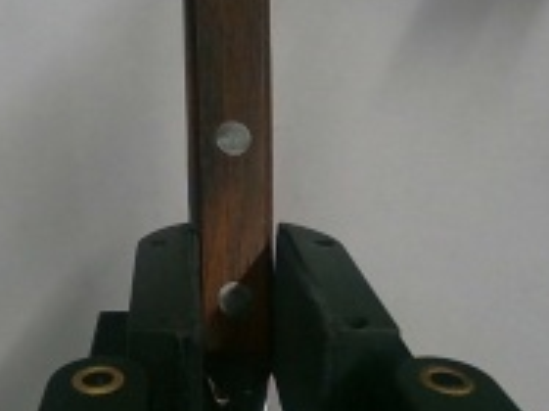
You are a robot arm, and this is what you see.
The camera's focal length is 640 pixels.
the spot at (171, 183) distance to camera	162 mm
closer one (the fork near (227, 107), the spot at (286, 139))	the fork near (227, 107)
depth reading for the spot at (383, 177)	180 mm
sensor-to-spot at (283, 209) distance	167 mm
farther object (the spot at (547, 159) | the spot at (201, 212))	the spot at (547, 159)
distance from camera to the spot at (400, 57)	205 mm
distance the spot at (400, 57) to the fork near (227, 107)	126 mm
